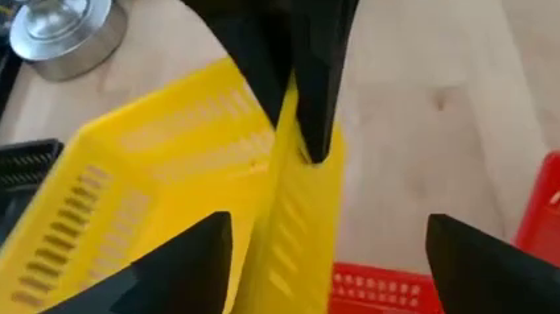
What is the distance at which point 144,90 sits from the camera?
1.481ft

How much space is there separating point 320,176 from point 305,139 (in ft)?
0.05

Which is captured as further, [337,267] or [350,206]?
[350,206]

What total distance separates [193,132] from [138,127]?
3.0 cm

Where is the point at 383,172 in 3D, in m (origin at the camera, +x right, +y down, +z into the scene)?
(0.084, 0.012, 0.344)

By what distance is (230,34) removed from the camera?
12.8cm

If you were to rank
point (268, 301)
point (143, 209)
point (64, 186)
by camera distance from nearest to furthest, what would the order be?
point (268, 301), point (64, 186), point (143, 209)

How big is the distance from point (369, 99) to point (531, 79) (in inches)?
5.33

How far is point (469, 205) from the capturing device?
31.5 centimetres

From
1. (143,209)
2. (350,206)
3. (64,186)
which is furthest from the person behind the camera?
(350,206)

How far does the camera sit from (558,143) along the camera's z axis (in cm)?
32.0

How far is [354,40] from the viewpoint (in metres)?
0.42

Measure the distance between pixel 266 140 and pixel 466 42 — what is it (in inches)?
10.50

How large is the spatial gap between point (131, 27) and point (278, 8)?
0.41m

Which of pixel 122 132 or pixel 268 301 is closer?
pixel 268 301

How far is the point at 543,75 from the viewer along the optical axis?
0.35m

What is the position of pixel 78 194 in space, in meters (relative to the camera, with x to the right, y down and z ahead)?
(-0.103, 0.019, 0.221)

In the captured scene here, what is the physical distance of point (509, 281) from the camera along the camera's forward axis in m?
0.07

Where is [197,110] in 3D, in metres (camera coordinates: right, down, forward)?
(-0.039, -0.022, 0.207)

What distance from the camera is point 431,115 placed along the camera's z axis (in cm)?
35.8

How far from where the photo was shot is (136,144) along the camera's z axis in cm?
23.3

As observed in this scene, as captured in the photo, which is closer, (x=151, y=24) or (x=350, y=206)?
(x=350, y=206)

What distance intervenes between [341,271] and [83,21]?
1.279 ft
